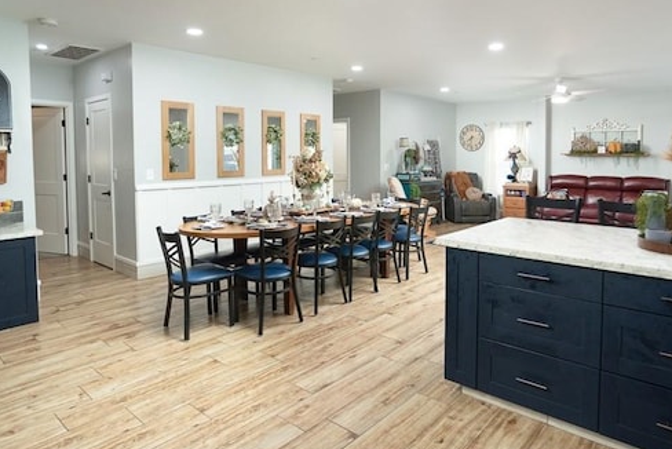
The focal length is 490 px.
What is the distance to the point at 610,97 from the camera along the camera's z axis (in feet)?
31.1

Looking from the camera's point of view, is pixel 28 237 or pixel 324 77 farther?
pixel 324 77

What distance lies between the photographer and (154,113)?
596 centimetres

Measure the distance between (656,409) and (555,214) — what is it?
7.11 feet

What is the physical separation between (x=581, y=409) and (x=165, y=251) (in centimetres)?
308

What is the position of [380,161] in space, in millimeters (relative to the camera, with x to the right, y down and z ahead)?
(869, -1193, 9273)

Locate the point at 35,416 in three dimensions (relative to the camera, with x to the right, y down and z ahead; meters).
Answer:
(-1.65, 1.06, 2.76)

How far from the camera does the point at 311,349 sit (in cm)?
363

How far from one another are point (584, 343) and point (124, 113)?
5542 millimetres

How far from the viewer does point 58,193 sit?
23.8 feet

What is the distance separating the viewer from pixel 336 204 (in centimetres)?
594

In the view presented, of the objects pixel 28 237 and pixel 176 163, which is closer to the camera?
pixel 28 237

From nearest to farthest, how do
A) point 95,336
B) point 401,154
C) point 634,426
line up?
point 634,426, point 95,336, point 401,154

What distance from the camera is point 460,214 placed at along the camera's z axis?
10356 mm

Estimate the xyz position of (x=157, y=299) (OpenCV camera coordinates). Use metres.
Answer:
(-1.79, 0.76, 5.02)

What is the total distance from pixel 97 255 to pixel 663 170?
32.5 ft

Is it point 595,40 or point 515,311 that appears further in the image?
point 595,40

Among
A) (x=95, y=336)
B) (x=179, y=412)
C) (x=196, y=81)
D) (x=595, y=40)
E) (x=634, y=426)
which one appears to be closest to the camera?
(x=634, y=426)

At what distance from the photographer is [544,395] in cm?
242

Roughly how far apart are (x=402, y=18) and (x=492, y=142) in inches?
276

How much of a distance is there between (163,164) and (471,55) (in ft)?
13.4

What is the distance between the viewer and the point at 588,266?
2.20 meters

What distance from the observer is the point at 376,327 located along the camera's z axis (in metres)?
4.07
